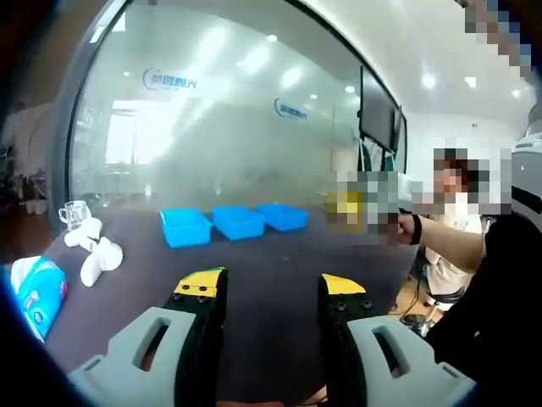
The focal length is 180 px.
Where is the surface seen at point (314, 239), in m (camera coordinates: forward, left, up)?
(0.537, -0.120, -0.129)

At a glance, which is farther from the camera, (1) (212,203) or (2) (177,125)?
(1) (212,203)

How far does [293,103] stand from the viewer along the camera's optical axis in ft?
2.96

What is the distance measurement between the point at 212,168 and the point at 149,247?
17.48 inches

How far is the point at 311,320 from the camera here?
0.20 m

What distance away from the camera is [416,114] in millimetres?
2142

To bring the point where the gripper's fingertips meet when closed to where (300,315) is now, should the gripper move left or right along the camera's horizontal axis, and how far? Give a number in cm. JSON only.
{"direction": "right", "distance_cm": 3.8}

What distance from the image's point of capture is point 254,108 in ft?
2.53

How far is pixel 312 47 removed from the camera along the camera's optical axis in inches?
35.62

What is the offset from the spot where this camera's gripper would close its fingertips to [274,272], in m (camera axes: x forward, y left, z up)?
(0.210, -0.001, -0.098)

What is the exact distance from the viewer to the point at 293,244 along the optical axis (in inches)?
19.22

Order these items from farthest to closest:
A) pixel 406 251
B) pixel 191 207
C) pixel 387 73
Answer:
pixel 387 73 > pixel 191 207 > pixel 406 251

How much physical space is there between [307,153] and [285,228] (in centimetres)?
61.1

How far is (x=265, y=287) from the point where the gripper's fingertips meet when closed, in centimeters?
19.0

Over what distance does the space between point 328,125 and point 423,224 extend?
39.85 inches

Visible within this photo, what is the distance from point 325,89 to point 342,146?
44.8cm

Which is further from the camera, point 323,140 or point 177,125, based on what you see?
point 323,140

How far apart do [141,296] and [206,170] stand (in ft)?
1.91

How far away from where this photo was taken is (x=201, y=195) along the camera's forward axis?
706 millimetres

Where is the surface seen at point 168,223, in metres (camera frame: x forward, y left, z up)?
(0.470, 0.323, -0.078)

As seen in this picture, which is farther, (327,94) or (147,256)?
(327,94)

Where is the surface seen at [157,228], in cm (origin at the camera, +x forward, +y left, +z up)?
(45.8, 36.5, -9.5)

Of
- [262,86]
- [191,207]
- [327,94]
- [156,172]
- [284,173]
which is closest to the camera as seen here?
[156,172]

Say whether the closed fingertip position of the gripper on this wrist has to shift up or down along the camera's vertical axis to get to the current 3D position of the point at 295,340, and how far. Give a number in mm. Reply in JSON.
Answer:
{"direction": "down", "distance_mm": 126}

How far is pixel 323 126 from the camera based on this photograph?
3.576 ft

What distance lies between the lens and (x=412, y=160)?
2353mm

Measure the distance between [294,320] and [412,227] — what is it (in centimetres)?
27.9
